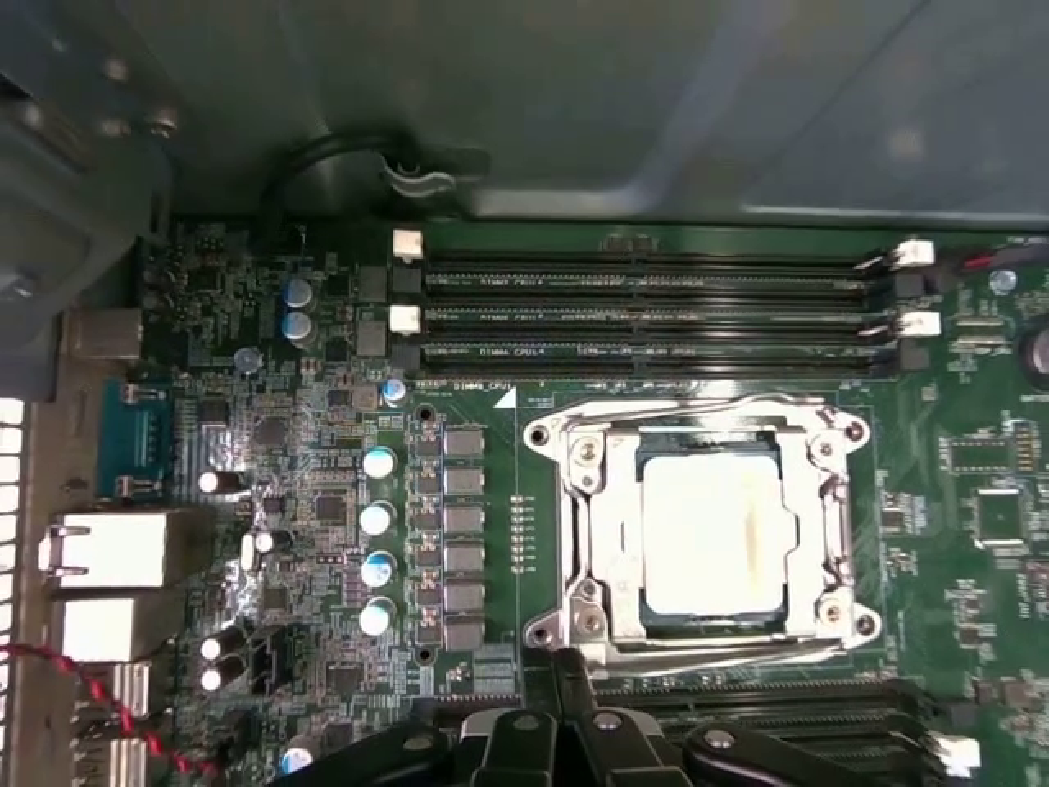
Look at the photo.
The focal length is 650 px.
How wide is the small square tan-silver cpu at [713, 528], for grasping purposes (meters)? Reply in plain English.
For the small square tan-silver cpu at [713, 528], the width is 0.044 meters.
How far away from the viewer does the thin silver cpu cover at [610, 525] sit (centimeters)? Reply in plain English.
The thin silver cpu cover at [610, 525] appears at a camera distance of 17.8 centimeters.
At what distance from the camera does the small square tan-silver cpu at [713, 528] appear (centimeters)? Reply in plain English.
The estimated depth of the small square tan-silver cpu at [713, 528] from the camera is 17.8 centimeters.
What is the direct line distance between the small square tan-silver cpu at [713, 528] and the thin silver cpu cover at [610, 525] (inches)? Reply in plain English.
As the crow flies, the small square tan-silver cpu at [713, 528] to the thin silver cpu cover at [610, 525] is 1.1 inches.
